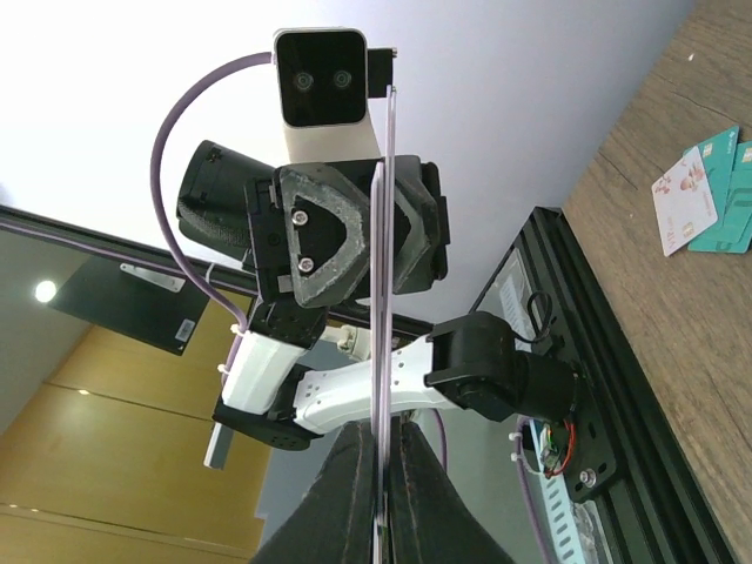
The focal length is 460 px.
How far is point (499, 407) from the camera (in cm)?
42.3
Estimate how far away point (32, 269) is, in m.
2.98
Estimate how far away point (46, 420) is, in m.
3.24
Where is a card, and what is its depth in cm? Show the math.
Position in the image: (683, 199)
Opposite edges: (655, 208), (710, 193)
Size in the image = sqrt((710 - 655)^2 + (208 - 193)^2) = 57 px
Physical size: about 5.1 cm
Distance = focal length * physical size / size in the image = 460 * 5.1 / 57 = 41.2 cm
